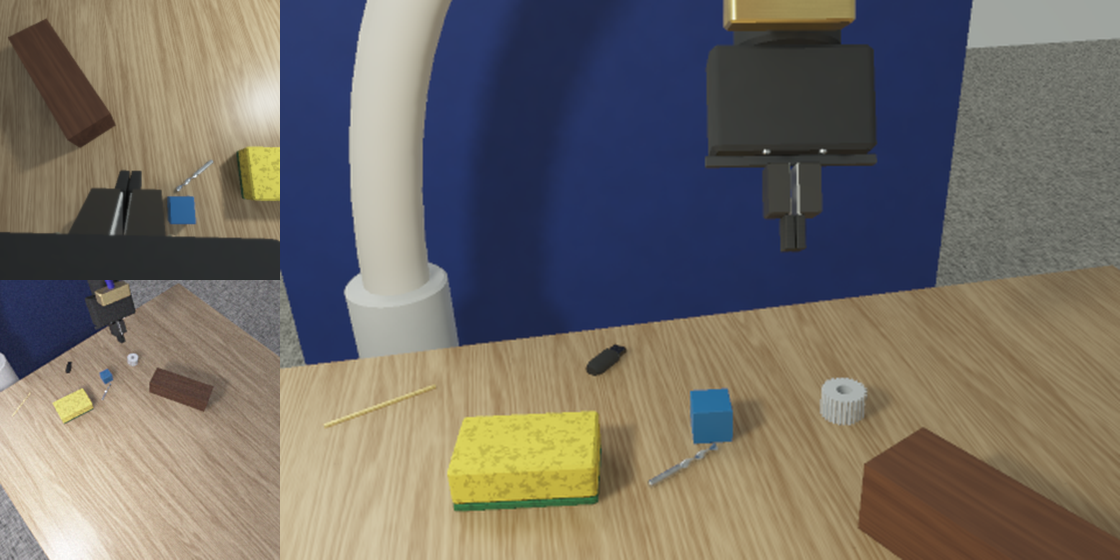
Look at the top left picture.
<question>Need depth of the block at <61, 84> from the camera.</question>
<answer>I'd say 25.3 centimeters.</answer>
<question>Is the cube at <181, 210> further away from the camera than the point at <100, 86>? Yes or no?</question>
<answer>No</answer>
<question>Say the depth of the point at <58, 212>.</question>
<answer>About 27.3 centimeters.</answer>
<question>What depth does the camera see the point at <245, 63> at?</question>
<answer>30.8 centimeters, roughly.</answer>
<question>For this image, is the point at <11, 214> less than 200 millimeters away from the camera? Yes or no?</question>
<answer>No</answer>
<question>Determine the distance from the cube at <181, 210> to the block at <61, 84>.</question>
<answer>The distance is about 19.8 centimeters.</answer>
